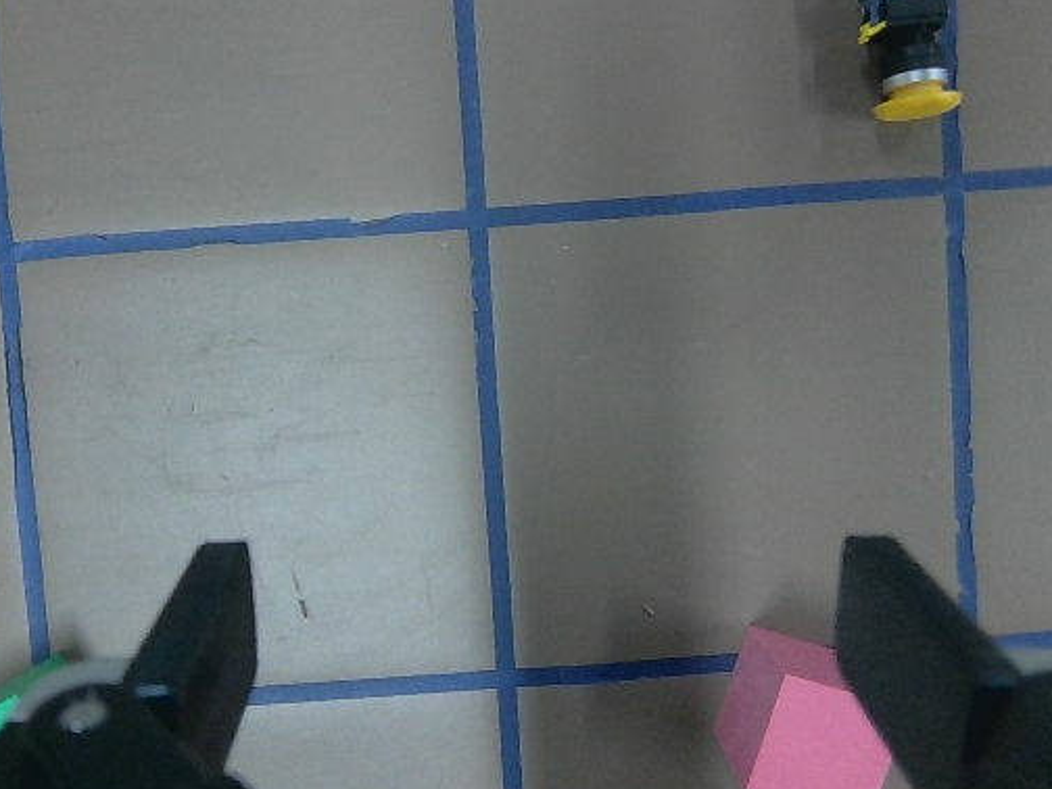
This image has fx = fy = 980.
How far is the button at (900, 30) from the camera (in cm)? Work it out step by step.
Actual span ≈ 3.7 cm
Opposite edges: (858, 33), (939, 28)
Span in pixels = sqrt((939 - 858)^2 + (33 - 28)^2) = 81 px
Depth = focal length * actual span / span in pixels = 980 * 3.7 / 81 = 44.8 cm
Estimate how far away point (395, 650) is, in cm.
50.5
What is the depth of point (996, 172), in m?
0.488
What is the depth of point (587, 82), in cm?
48.5
